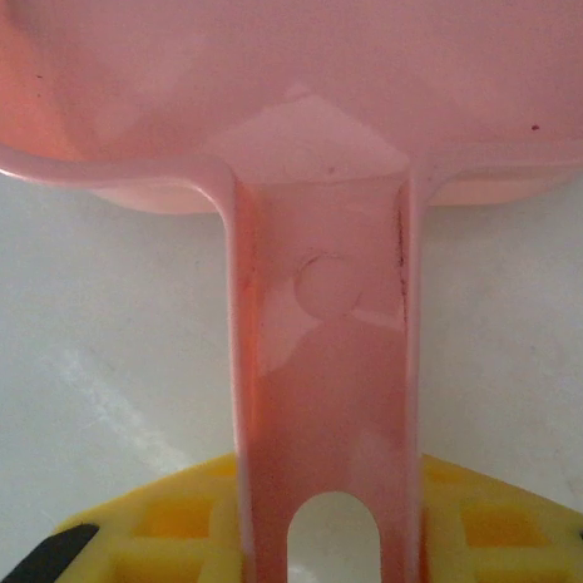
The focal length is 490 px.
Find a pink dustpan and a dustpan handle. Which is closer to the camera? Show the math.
Pink dustpan: pixel (317, 118), depth ≈ 10.6 cm
Dustpan handle: pixel (324, 256), depth ≈ 7.0 cm
Comparison: 7.0 < 10.6
Answer: dustpan handle
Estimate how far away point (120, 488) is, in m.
0.11
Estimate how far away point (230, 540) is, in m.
0.06
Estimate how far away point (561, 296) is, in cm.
10.4
